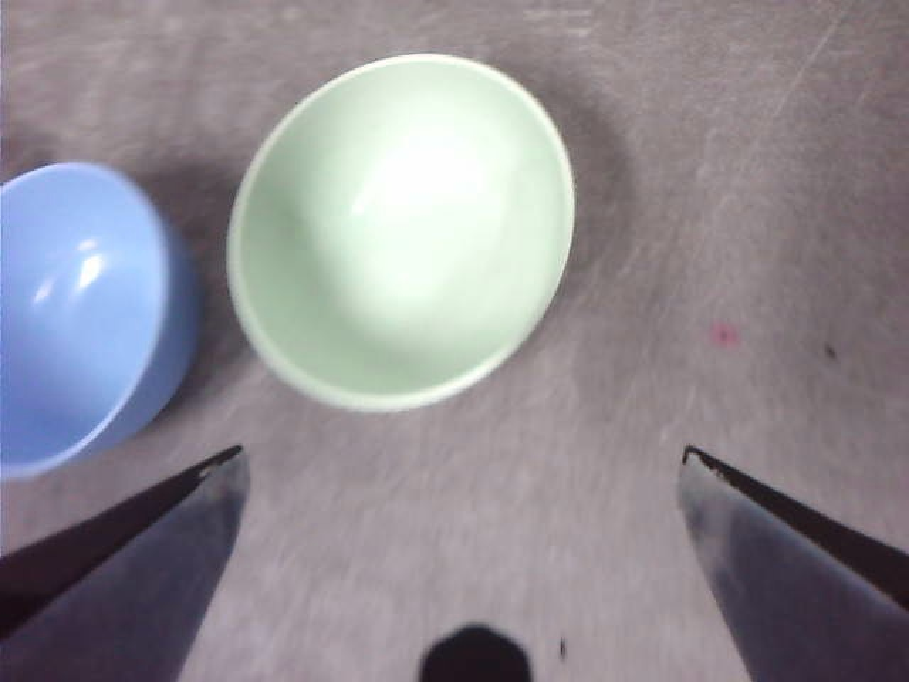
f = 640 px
Tell me the along-axis distance from the gripper's tips to the blue bowl at (77,314).
1. 79 mm
2. 125 mm
3. 318 mm
4. 200 mm

4

How far left or right of the fingertips is the blue bowl at (77,314)?
1. right by 200 mm
2. left by 200 mm

2

